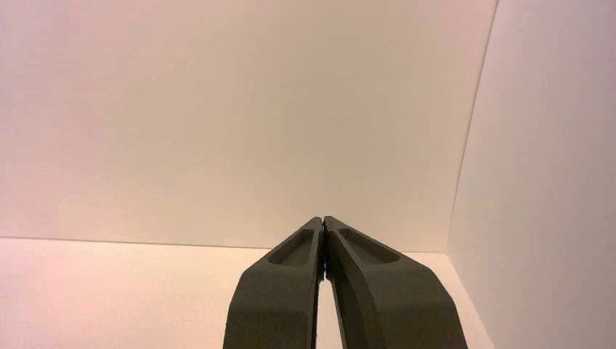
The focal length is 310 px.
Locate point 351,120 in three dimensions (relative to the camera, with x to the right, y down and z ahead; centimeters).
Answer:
(7.3, -8.5, 50.1)

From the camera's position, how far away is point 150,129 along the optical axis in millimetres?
515

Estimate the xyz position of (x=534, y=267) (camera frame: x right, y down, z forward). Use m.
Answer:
(0.283, 0.119, 0.380)

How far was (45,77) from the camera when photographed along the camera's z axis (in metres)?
0.493

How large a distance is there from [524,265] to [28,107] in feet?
2.590

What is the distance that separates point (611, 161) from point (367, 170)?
0.302 m

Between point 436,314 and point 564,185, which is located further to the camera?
point 564,185

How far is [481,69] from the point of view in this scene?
18.80 inches

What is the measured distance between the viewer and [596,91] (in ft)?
1.006

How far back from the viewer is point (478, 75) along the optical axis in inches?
18.90

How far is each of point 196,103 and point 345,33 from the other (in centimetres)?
25.6

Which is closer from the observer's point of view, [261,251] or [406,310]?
[406,310]

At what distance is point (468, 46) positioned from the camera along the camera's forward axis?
464 mm

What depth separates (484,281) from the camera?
1.532 feet

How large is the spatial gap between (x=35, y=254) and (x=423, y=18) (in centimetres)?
79.0

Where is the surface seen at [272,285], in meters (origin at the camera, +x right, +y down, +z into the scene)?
(-0.009, 0.028, 0.077)

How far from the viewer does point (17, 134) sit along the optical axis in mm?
533

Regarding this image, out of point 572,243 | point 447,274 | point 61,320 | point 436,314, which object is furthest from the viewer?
point 447,274

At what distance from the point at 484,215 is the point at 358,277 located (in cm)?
47.0

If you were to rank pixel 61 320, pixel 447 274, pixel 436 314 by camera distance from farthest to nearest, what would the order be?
pixel 447 274 > pixel 61 320 > pixel 436 314

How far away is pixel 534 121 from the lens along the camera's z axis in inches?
15.03

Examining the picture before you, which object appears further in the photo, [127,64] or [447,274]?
[447,274]

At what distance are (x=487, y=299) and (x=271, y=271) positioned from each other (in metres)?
0.493
